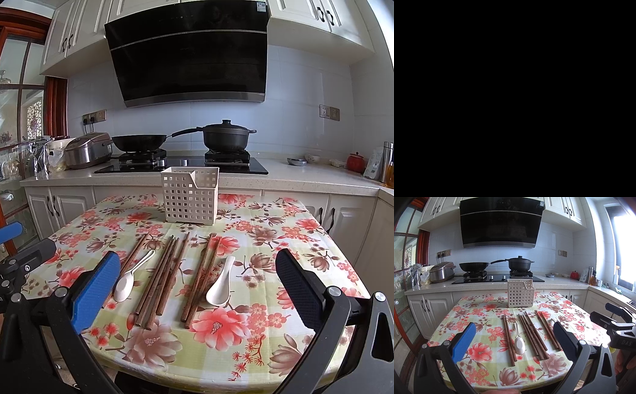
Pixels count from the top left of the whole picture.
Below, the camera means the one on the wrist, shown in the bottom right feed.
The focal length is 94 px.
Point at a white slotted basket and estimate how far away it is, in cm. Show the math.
Pixel: (520, 294)
Opposite edges: (507, 293), (534, 293)
Span in pixels = 534 − 507 = 27 px
Actual span ≈ 14.5 cm
Depth = focal length × actual span / span in pixels = 94 × 14.5 / 27 = 50.5 cm
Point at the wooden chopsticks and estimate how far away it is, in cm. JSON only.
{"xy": [531, 337], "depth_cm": 30.2}
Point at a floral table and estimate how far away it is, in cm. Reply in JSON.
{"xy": [472, 312], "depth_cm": 45.7}
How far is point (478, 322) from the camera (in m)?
0.375
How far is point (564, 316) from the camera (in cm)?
42.9
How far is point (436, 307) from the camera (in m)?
0.642
